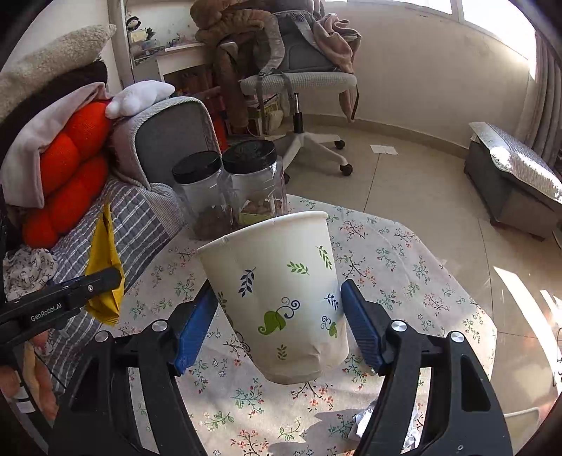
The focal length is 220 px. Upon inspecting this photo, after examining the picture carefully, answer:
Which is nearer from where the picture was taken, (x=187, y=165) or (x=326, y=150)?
(x=187, y=165)

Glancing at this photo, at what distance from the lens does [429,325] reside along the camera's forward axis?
0.804 ft

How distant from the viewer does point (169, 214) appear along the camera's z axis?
1.359 feet

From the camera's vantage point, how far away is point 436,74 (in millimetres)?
874

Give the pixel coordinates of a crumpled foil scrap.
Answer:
[365,417]

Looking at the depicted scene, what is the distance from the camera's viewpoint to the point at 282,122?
162.6 centimetres

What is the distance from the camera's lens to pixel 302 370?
0.302 feet

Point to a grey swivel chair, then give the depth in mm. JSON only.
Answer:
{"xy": [299, 81], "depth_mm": 651}

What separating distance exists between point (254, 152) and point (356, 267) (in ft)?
0.819

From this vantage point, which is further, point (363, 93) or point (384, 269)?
point (363, 93)

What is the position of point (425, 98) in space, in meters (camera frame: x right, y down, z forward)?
(0.995, -0.907, 1.039)

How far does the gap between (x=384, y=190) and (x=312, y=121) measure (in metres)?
0.992

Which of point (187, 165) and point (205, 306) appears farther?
point (187, 165)

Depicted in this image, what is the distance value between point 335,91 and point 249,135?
0.895m

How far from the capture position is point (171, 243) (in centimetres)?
42.1

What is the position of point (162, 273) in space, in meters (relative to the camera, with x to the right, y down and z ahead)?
(-0.228, 0.085, 0.368)

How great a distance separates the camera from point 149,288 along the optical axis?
345 mm

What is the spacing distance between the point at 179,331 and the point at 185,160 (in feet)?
1.202

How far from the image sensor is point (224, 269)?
0.299 ft
